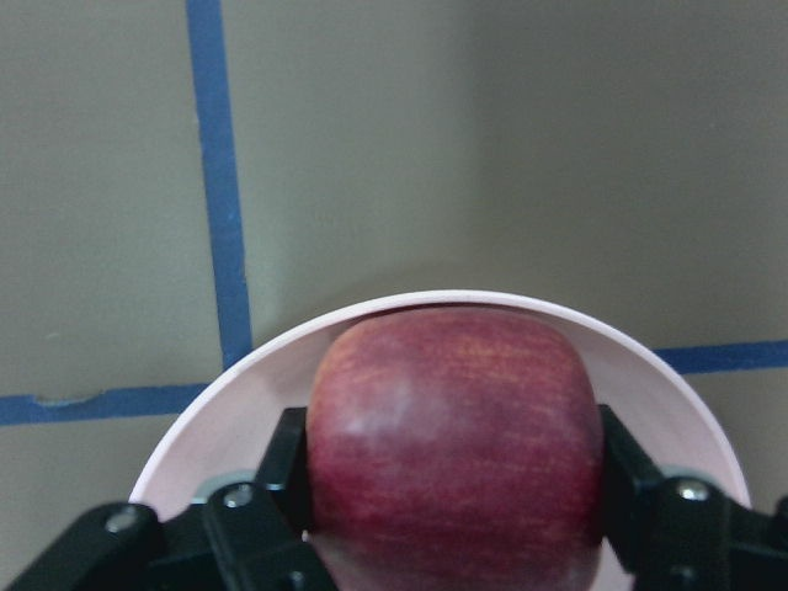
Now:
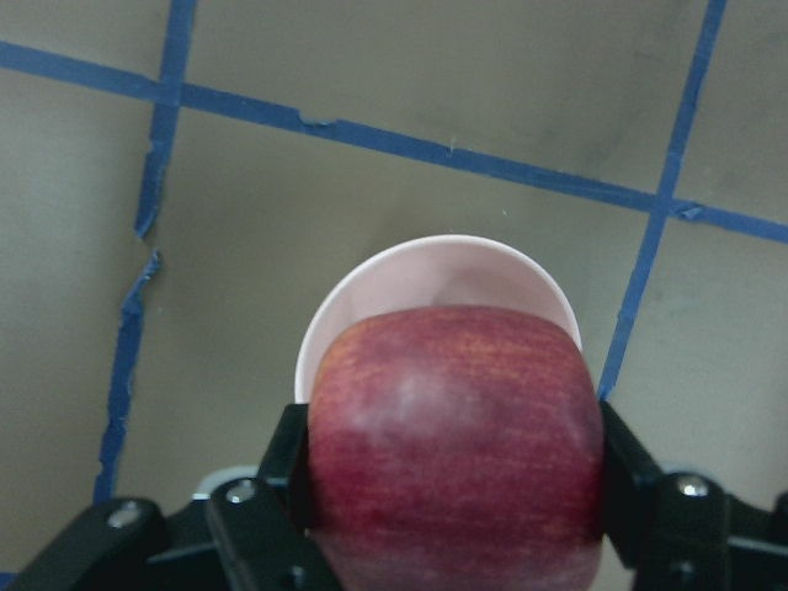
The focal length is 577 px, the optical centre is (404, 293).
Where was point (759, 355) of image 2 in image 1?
out of view
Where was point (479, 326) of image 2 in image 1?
moved
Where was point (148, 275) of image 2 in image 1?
out of view
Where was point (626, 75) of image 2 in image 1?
out of view
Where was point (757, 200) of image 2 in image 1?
out of view
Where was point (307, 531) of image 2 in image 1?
moved
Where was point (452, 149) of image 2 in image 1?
out of view
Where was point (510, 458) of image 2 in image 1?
moved
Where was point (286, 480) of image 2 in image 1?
on the gripper
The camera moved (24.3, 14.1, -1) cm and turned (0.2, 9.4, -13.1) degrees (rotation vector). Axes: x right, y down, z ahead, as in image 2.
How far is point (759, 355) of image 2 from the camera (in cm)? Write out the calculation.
Match in image 1: out of view, so can't triangulate
Depth ≈ 33.2 cm
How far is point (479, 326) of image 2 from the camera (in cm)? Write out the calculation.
Match in image 1: it moved, so can't triangulate
Depth ≈ 14.5 cm
